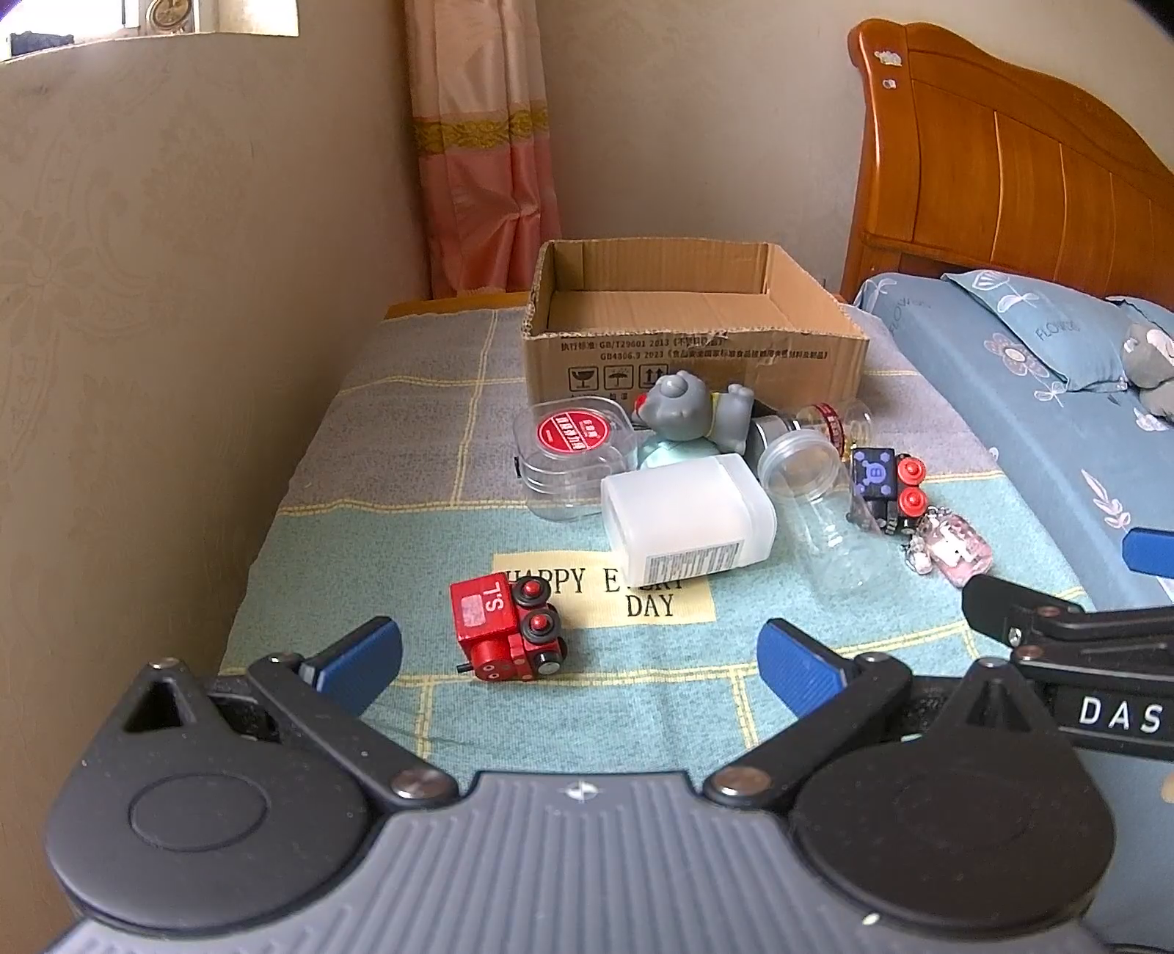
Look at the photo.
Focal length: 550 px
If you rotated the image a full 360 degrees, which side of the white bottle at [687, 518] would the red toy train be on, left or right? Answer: left
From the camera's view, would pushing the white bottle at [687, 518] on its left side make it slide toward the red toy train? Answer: no
